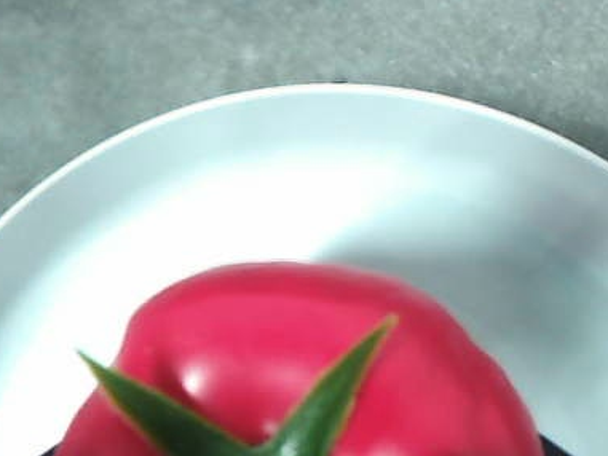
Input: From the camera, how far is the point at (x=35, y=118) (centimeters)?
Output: about 16.9 cm
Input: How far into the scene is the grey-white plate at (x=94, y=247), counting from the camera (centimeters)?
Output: about 15.5 cm
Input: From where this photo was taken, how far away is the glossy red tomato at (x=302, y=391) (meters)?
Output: about 0.083 m
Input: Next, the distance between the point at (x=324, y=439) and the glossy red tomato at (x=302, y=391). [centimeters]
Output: about 0.6 cm
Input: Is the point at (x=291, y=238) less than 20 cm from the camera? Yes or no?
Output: yes
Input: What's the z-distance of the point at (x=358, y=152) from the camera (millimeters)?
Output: about 148 mm
